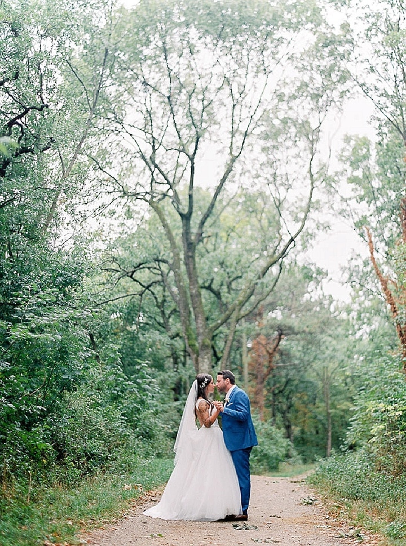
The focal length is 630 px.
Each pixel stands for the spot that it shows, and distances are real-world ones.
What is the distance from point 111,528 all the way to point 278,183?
1677 centimetres

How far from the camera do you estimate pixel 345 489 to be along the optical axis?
36.5 ft

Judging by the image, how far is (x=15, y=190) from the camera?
478 inches

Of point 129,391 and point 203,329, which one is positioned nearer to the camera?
point 129,391

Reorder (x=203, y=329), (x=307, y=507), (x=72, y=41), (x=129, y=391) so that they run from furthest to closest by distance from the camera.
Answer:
(x=203, y=329) → (x=129, y=391) → (x=72, y=41) → (x=307, y=507)

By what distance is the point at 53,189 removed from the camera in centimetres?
1285

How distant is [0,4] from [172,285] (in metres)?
17.0

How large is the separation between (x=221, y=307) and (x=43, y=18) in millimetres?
16776

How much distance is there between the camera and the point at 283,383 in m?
38.6

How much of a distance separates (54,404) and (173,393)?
1815 centimetres

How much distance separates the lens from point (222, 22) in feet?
61.0

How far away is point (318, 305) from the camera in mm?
34375

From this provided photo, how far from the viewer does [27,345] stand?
9703 mm

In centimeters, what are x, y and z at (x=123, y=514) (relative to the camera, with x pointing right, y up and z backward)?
(-112, -342, -895)

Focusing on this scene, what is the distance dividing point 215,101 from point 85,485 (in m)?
14.0

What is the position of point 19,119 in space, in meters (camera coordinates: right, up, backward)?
(-3.73, 3.11, -12.86)

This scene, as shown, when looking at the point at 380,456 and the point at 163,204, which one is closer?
the point at 380,456

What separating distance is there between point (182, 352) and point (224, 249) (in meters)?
5.49

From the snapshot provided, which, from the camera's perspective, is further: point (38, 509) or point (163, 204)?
point (163, 204)

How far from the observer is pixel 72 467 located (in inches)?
418

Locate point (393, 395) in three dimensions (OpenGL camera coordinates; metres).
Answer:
(4.05, -2.61, -13.49)

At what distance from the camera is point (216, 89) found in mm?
20203

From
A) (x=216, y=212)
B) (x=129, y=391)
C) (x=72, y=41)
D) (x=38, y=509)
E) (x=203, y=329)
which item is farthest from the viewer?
(x=216, y=212)
